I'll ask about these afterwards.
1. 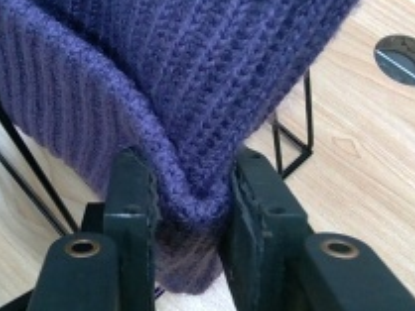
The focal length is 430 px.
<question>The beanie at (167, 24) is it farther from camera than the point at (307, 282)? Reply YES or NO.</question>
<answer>YES</answer>
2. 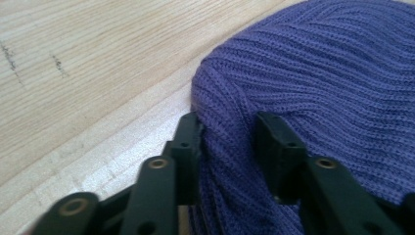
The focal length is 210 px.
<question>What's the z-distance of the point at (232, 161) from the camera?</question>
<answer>9.8 cm</answer>
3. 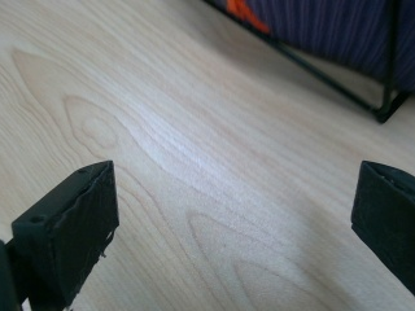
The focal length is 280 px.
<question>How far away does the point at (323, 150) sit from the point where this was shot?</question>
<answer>13.6 cm</answer>
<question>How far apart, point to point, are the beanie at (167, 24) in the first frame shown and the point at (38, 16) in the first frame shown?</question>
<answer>4.1 cm</answer>
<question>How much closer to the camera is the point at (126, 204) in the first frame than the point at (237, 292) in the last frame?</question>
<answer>3.7 cm</answer>
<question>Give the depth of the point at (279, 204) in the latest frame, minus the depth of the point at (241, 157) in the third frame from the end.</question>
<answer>2.4 cm</answer>
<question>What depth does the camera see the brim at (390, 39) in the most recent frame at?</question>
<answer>11.7 cm</answer>
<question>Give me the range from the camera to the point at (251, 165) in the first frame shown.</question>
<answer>9.8 cm</answer>
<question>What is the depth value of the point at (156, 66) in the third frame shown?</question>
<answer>16.4 cm</answer>
